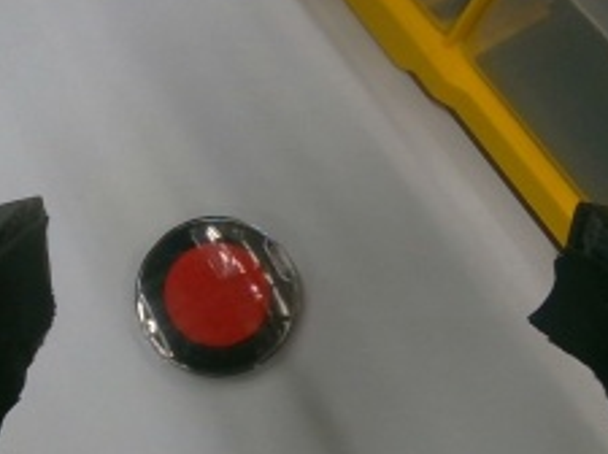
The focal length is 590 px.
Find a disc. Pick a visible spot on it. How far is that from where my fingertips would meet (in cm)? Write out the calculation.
Where the fingertips would meet: at (288, 230), depth: about 11.2 cm
Disc: at (217, 293), depth: about 22.2 cm
Forward = object depth - fingertip depth = 22.2 - 11.2 = 11.0 cm
Right of the fingertips: about -1.8 cm
Down from the fingertips: about 3.0 cm
Total distance = sqrt(forward^2 + right^2 + down^2) = sqrt(11.0^2 + (-1.8)^2 + 3.0^2) = 11.5 cm
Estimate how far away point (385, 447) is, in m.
0.21
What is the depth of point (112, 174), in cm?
24.6
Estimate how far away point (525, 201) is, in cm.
25.5
